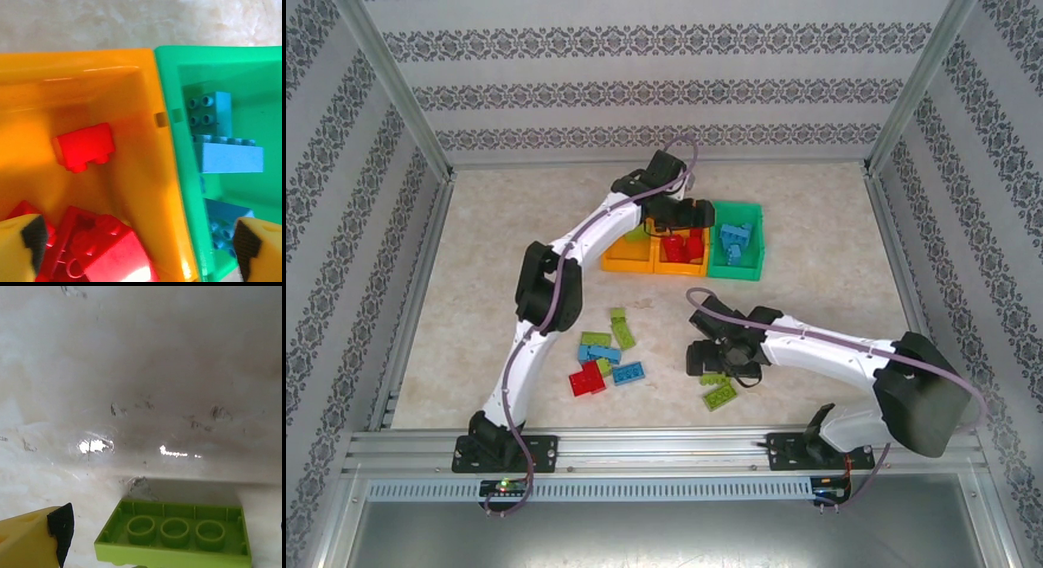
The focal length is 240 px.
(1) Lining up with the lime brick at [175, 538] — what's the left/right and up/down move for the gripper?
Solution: 0.0 inches to the left / 0.5 inches down
